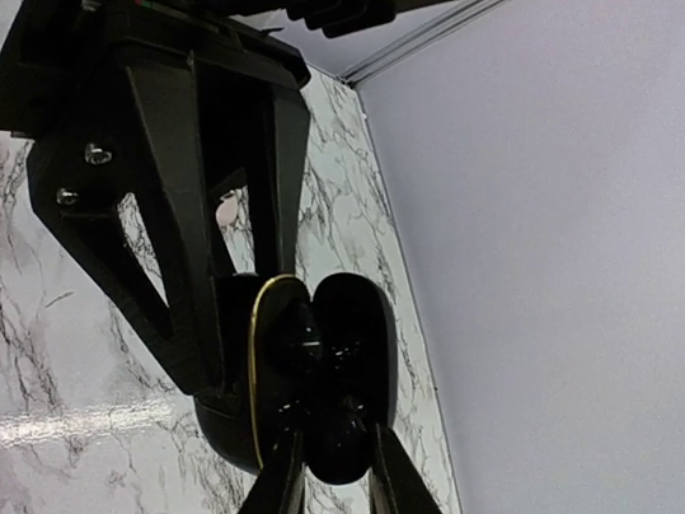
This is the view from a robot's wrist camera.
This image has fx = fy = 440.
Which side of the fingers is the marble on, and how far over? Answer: left 201 mm
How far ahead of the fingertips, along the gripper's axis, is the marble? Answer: 107 mm
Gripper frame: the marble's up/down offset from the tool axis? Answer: down 166 mm
